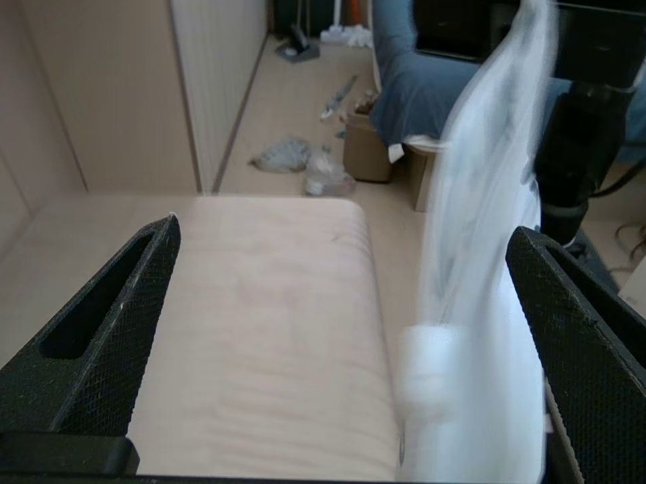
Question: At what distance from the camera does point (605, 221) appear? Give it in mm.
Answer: About 1812 mm

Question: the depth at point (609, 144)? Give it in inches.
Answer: About 22.2 in

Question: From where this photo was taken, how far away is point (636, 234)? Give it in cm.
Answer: About 175.5 cm

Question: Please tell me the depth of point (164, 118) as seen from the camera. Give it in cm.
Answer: About 42.9 cm

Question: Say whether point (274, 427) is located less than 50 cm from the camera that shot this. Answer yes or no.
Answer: Yes

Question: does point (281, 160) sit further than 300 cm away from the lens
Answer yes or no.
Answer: No

